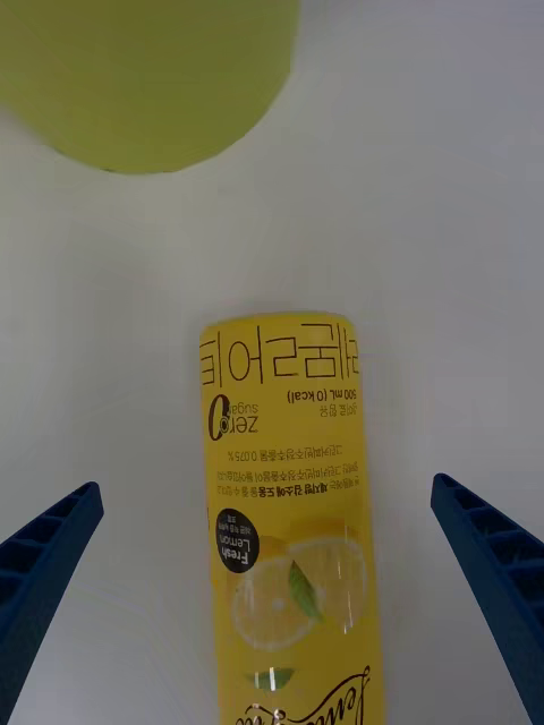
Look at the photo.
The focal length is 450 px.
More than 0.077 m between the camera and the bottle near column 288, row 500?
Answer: Yes.
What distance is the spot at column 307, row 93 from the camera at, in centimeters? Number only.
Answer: 23.1
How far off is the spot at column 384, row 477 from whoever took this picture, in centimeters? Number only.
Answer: 20.1
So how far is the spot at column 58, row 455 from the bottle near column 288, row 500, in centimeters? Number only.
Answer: 12.4
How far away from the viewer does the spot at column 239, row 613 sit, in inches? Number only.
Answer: 5.9
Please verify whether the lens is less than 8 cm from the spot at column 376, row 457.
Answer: No.
